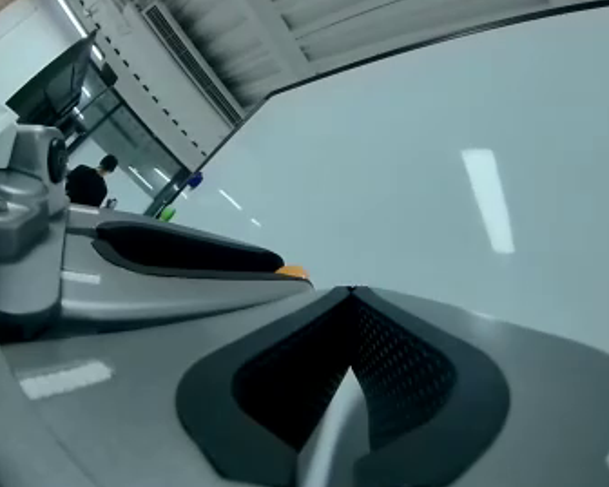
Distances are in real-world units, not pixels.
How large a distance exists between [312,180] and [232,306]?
0.159 m

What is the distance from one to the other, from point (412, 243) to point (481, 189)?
0.050 metres

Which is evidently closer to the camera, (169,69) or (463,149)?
(463,149)

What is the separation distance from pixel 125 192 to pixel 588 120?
4.925 meters

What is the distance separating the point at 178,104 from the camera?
314.9cm

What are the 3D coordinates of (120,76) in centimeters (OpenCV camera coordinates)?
(-287.9, -222.4, 331.6)

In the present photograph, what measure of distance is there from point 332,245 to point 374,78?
0.237 meters

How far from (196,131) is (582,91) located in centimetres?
403.8

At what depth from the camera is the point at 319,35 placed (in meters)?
1.431

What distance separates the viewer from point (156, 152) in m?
4.200

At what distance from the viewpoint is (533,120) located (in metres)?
0.124

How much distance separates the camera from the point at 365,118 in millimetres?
245

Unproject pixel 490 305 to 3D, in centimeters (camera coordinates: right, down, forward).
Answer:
(7.7, 3.1, 10.5)

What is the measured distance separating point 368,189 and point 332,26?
170.8 cm

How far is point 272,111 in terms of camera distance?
43.5 cm

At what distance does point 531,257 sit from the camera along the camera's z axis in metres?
0.099

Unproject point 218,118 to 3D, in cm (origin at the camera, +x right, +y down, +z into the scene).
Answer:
(-86.9, -115.0, 245.2)

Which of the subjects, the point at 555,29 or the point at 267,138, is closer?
the point at 555,29

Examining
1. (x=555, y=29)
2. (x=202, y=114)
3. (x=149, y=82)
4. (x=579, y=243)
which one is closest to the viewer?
(x=579, y=243)

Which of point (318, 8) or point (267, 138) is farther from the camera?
point (318, 8)

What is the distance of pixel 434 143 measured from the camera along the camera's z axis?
0.171 metres

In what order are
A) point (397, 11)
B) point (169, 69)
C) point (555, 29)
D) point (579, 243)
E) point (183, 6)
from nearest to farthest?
1. point (579, 243)
2. point (555, 29)
3. point (397, 11)
4. point (183, 6)
5. point (169, 69)

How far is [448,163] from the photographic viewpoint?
0.154m
